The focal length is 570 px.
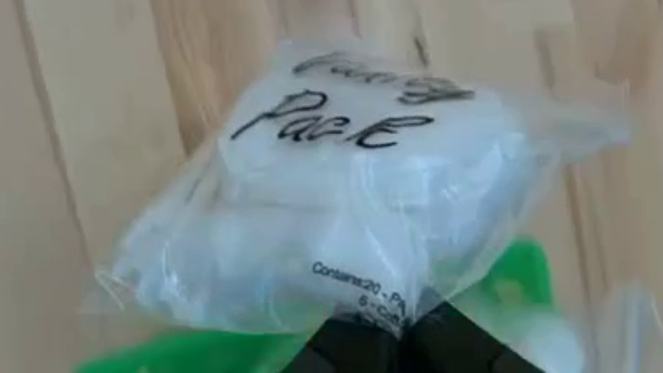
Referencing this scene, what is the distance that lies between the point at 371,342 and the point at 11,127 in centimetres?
18.5

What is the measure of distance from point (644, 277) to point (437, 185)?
21.4 cm

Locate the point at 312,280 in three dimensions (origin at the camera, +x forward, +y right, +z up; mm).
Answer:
(91, -3, -15)

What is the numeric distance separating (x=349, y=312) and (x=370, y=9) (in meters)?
0.17

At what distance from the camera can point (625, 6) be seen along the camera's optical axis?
0.840 feet

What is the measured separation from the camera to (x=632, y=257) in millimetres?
258

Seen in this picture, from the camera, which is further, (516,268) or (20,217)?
(20,217)

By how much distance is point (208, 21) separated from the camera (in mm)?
222

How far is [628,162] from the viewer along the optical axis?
0.845 feet

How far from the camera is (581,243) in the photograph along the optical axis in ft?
0.83

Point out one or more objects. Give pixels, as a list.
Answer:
- clear plastic sachet [343, 206]

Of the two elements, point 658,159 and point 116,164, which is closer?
point 116,164

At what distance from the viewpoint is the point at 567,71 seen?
0.25 m

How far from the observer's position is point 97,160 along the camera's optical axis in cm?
21.4

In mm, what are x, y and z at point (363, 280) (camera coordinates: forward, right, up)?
(88, 5, -15)

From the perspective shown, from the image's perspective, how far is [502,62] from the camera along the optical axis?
245 millimetres

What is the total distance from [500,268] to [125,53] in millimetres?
157

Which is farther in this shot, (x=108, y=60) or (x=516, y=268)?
(x=108, y=60)
